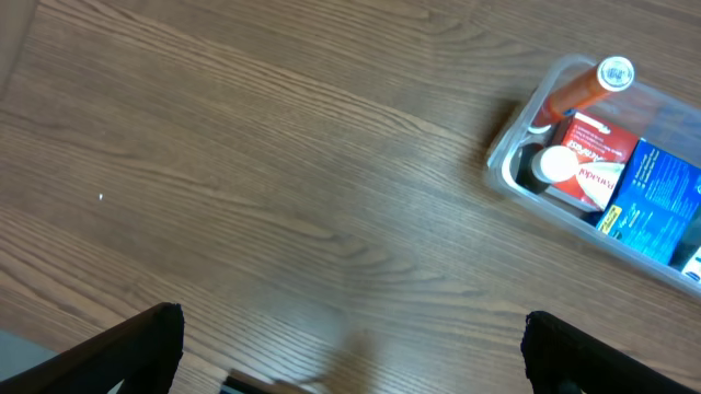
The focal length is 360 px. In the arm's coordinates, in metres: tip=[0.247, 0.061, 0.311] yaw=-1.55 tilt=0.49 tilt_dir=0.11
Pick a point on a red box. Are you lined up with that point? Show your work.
Red box: pixel (602, 142)
Spot straight below the gripper: (363, 236)
Offset right in the image ≈ 0.248 m
Offset up in the image ≈ 0.104 m
Image right, in the arm's axes = (cos(yaw), sin(yaw)) = (cos(-1.55), sin(-1.55)) = (0.021, -1.000)
Image up, in the arm's axes = (-sin(yaw), cos(yaw)) = (1.000, 0.021)
Move = offset right × image right + offset up × image up = 0.248 × (0.021, -1.000) + 0.104 × (1.000, 0.021) = (0.109, -0.246) m
New position = tip + move = (0.247, 0.061) + (0.109, -0.246) = (0.356, -0.185) m
Distance to move = √(0.109² + (-0.246)²) = 0.269 m
Lined up (within 0.02 m)? 0.269 ≥ 0.02, so no
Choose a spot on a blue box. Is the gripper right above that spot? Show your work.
Blue box: pixel (655, 200)
Spot straight below the gripper: (363, 236)
Offset right in the image ≈ 0.297 m
Offset up in the image ≈ 0.044 m
Image right, in the arm's axes = (cos(yaw), sin(yaw)) = (cos(-1.55), sin(-1.55)) = (0.021, -1.000)
Image up, in the arm's axes = (-sin(yaw), cos(yaw)) = (1.000, 0.021)
Move = offset right × image right + offset up × image up = 0.297 × (0.021, -1.000) + 0.044 × (1.000, 0.021) = (0.050, -0.296) m
New position = tip + move = (0.247, 0.061) + (0.050, -0.296) = (0.297, -0.235) m
Distance to move = √(0.050² + (-0.296)²) = 0.300 m
Lined up (within 0.02 m)? 0.300 ≥ 0.02, so no
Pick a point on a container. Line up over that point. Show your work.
Container: pixel (646, 111)
Spot straight below the gripper: (363, 236)
Offset right in the image ≈ 0.268 m
Offset up in the image ≈ 0.128 m
Image right, in the arm's axes = (cos(yaw), sin(yaw)) = (cos(-1.55), sin(-1.55)) = (0.021, -1.000)
Image up, in the arm's axes = (-sin(yaw), cos(yaw)) = (1.000, 0.021)
Move = offset right × image right + offset up × image up = 0.268 × (0.021, -1.000) + 0.128 × (1.000, 0.021) = (0.134, -0.265) m
New position = tip + move = (0.247, 0.061) + (0.134, -0.265) = (0.381, -0.204) m
Distance to move = √(0.134² + (-0.265)²) = 0.297 m
Lined up already (within 0.02 m)? 0.297 ≥ 0.02, so no
